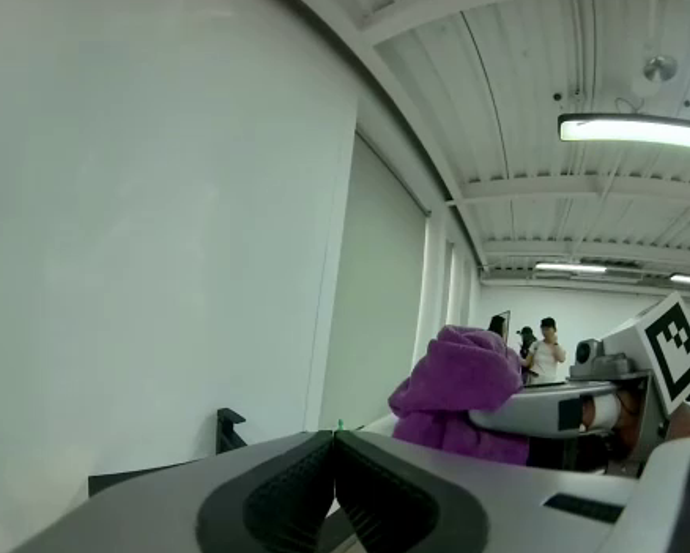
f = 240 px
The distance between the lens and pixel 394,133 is 172.9 cm.
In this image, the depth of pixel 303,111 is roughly 97.7 cm.
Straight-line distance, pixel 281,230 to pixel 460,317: 345.1 cm.
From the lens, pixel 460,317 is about 352.4 cm away.
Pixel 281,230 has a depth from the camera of 87.2 cm.
